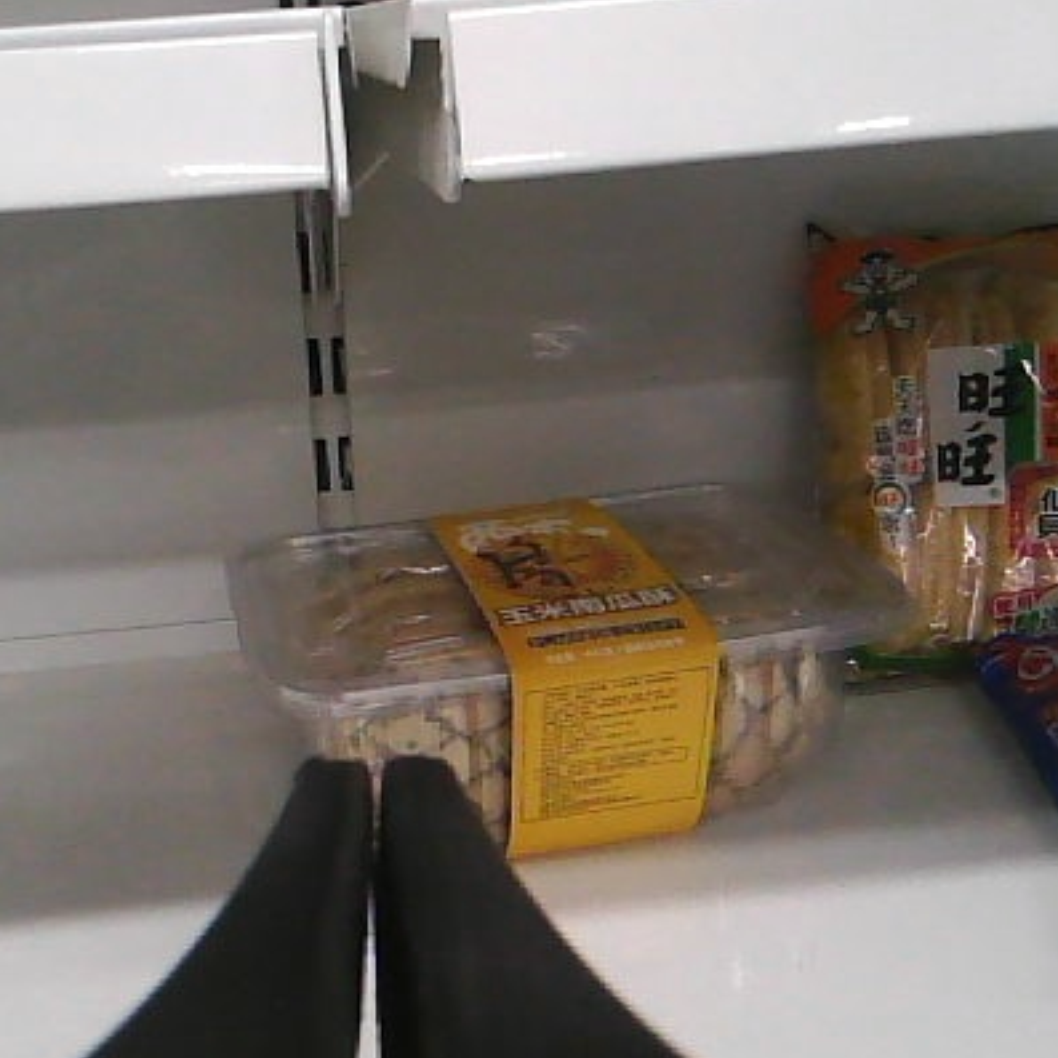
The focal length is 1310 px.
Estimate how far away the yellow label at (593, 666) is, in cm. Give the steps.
Physical size ~ 7.2 cm
Endpoints: (510, 686), (716, 639)
Size in the image = sqrt((716 - 510)**2 + (686 - 639)**2) = 211 px
Depth = focal length * physical size / size in the image = 1310 * 7.2 / 211 = 44.7 cm
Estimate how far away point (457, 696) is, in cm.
45.4
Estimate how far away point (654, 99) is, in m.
0.22
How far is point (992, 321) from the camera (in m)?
0.59
